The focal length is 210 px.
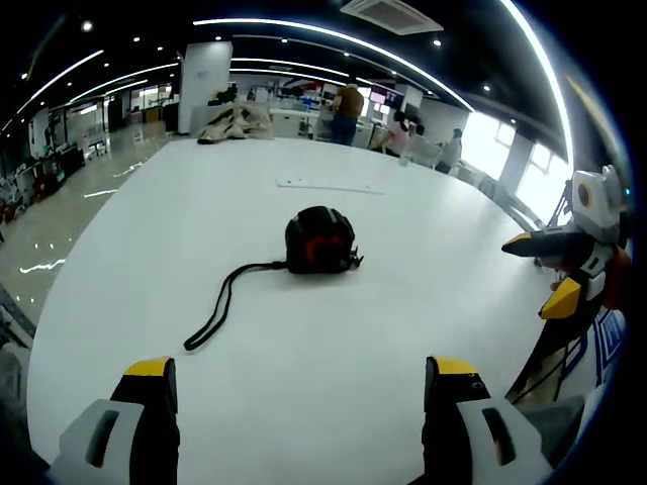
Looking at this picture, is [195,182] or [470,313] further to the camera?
[195,182]

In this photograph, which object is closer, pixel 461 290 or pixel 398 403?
pixel 398 403

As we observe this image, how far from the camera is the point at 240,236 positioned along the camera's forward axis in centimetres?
32.5

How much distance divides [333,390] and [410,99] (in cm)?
668.2

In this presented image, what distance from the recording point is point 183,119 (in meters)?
3.90

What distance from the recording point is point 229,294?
23.7cm

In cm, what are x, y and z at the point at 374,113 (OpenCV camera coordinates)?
(115.0, -256.0, 311.6)

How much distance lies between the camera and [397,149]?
9.044 ft

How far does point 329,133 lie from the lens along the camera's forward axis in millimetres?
2997

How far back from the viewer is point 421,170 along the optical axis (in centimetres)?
107.7

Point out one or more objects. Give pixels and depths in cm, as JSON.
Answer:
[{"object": "tape measure", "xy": [320, 241], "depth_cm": 25.3}]

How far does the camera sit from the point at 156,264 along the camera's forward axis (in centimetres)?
24.9

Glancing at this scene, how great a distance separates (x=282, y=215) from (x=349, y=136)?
2938 millimetres

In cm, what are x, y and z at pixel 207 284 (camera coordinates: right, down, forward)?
(-12.9, 3.6, 24.6)

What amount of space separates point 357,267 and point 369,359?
14.5cm

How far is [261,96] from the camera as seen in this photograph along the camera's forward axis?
4.50m

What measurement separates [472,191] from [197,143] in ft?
5.61

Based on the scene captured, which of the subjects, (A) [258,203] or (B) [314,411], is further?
(A) [258,203]
